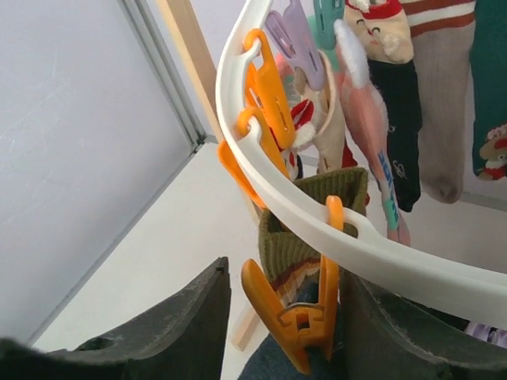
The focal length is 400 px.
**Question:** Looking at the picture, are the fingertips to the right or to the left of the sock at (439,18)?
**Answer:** left

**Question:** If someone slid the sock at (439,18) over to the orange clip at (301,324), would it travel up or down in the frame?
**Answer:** down

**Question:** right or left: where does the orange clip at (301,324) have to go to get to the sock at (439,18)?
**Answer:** right

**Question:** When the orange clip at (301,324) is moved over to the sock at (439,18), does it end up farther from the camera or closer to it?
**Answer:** farther

